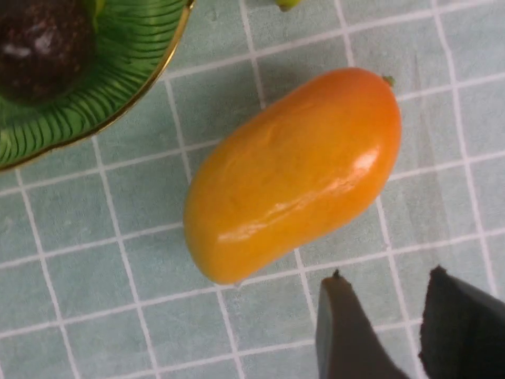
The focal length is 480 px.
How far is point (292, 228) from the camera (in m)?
0.22
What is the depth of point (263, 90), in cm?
26.0
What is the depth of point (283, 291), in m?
0.27
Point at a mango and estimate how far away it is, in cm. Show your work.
Pixel: (290, 178)
Endpoints: (186, 242), (398, 107)
Apparent span = √((398 − 186)² + (242 − 107)²) = 251 px
True span ≈ 11.6 cm
Distance from the camera = focal length × true span ÷ apparent span = 480 × 11.6 ÷ 251 = 22.2 cm
